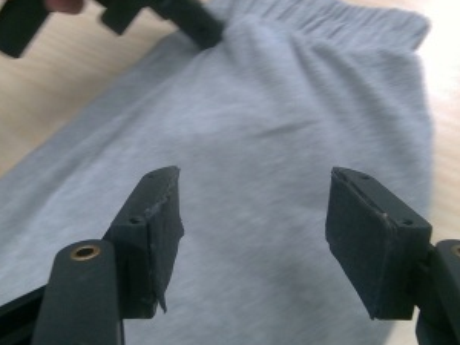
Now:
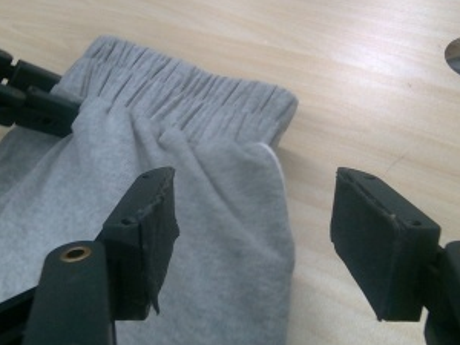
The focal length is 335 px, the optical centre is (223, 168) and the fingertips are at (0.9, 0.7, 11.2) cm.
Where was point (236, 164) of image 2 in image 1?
[385, 61]
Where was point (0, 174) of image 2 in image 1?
[154, 69]
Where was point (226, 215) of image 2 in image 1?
[375, 98]
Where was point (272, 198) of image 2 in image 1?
[417, 87]
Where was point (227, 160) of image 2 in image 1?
[376, 58]
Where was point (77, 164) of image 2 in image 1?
[233, 61]
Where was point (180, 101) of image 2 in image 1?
[323, 22]
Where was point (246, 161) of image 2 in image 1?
[394, 58]
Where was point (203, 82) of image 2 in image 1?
[343, 8]
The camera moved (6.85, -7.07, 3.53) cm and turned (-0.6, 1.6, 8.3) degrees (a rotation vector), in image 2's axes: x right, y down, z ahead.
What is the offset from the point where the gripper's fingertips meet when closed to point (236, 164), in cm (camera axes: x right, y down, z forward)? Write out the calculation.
In image 1: (385, 61)
Lens distortion: small
Without the rotation = (385, 61) rotated by (0.6, -1.6, -8.3) degrees = (357, 37)
Disparity in y = 37 − 164 = -127 px
Pixels from centre = 37 − 168 = -131 px
Depth = (focal length × move down − pixels from centre × move ahead) / disparity = (335 × (-7.07) − (-131) × 3.53) / (-127) = (-2368.45 − (-462.43)) / (-127) = -1906.02 / (-127) = 15.0 cm
Right of the camera = (x − centre x) × depth / focal length = (236 − 223) × 15.0 / 335 = 0.6 cm
Down from the camera = (y − centre y) × depth / focal length = (164 − 168) × 15.0 / 335 = -0.2 cm
From the fingertips = (right, down, depth) − fingertips = (0.6, -0.2, 15.0) − (0.9, 0.7, 11.2) = (-0.3, -0.9, 3.8) cm
Would the fingertips close on that exact spot? no
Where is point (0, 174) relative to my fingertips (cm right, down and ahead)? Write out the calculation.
In image 1: (154, 69)
Lens distortion: small
Without the rotation = (154, 69) rotated by (0.6, -1.6, -8.3) degrees = (130, 76)
Disparity in x = 130 − 0 = 130 px
Pixels from centre = 130 − 223 = -93 px
Depth = (focal length × move right − pixels from centre × move ahead) / disparity = (335 × 6.85 − (-93) × 3.53) / 130 = (2294.75 − (-328.29)) / 130 = 2623.04 / 130 = 20.2 cm
Right of the camera ≈ -13.6 cm
Down from the camera ≈ 0.3 cm
From the fingertips = (right, down, depth) − fingertips = (-13.6, 0.3, 20.2) − (0.9, 0.7, 11.2) = (-14.5, -0.4, 9.0) cm
Would the fingertips close on that exact spot? no
